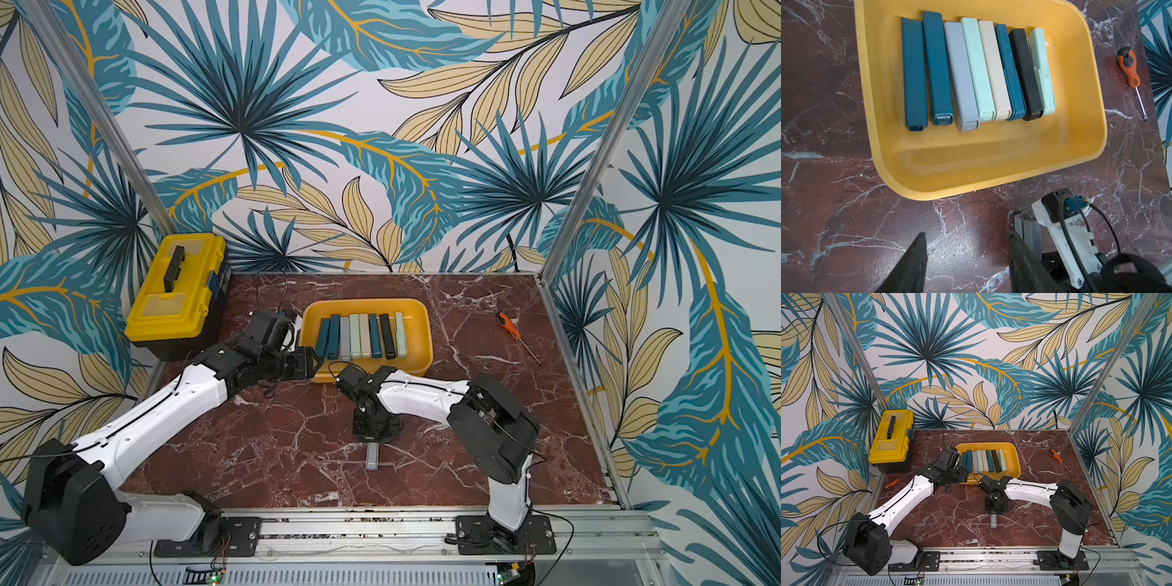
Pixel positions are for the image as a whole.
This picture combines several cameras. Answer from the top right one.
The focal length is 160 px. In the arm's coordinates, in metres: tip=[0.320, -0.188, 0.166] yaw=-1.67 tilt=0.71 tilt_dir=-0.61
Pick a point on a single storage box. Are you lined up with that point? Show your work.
Single storage box: pixel (987, 164)
Spot straight below the gripper: (925, 198)
Gap right in the picture ≈ 0.094 m
Gap up in the picture ≈ 0.046 m
Picture right, in the arm's axes = (cos(yaw), sin(yaw)) = (cos(-1.67), sin(-1.67)) = (-0.099, -0.995)
Picture up, in the arm's axes = (-sin(yaw), cos(yaw)) = (0.995, -0.099)
Move = gap right * picture right + gap up * picture up = 0.094 * (-0.099, -0.995) + 0.046 * (0.995, -0.099) = (0.036, -0.098) m
Goal = tip + move = (0.320, -0.188) + (0.036, -0.098) = (0.356, -0.286) m
Distance to move = sqrt(0.036^2 + (-0.098)^2) = 0.104 m
Lined up (within 0.02 m)? 0.104 >= 0.02, so no
